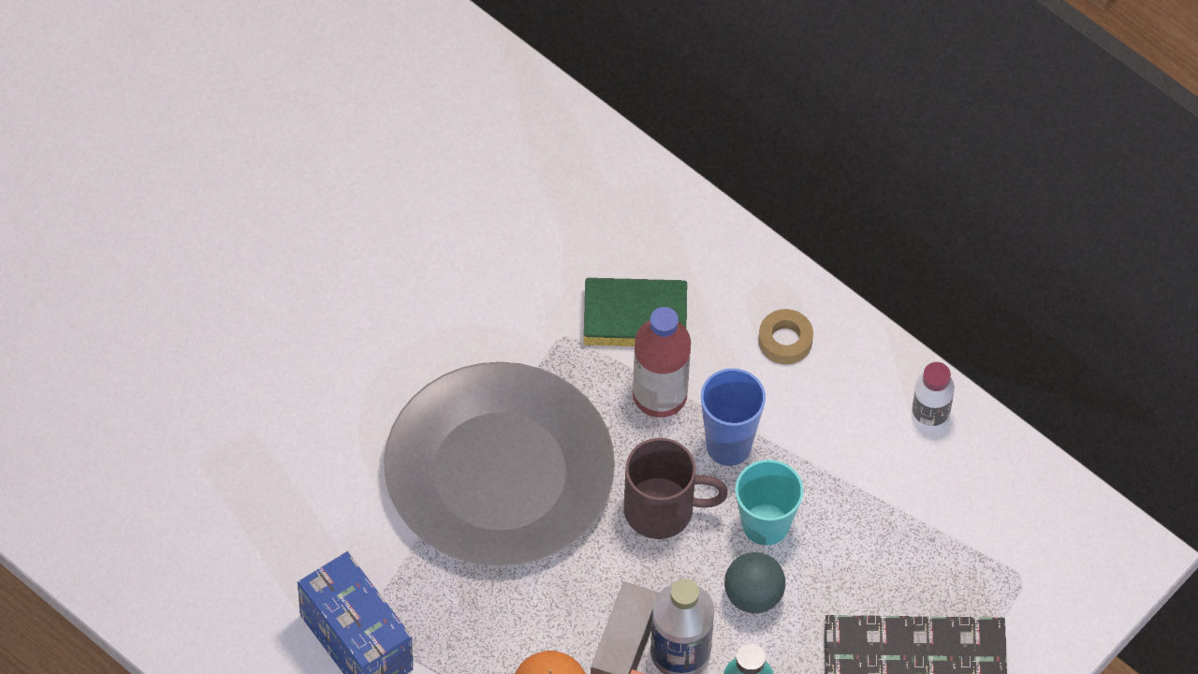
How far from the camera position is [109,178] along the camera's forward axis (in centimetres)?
556.7

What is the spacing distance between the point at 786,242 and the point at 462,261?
0.368 meters

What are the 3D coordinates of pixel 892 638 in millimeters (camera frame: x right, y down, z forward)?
(316, 325, 5257)

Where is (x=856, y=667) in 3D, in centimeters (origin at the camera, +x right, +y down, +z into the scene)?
(27.7, 35.5, 523.9)

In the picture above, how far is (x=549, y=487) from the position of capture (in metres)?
5.377

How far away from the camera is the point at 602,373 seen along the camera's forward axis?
545.3 cm

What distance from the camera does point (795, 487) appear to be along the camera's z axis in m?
5.313

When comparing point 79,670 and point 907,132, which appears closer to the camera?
point 907,132

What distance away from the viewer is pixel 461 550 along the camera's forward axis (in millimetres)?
5320

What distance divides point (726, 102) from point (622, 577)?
0.719 meters

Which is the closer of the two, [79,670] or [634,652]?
[634,652]

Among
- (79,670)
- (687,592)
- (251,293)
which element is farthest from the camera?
(79,670)

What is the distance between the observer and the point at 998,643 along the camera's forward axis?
525.6cm

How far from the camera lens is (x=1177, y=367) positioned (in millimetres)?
5452

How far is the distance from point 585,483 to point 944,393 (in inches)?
16.04

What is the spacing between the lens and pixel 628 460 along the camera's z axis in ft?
17.368

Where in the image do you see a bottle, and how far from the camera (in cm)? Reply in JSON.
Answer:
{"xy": [661, 364], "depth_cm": 532.2}

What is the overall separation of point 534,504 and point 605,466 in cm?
8.8
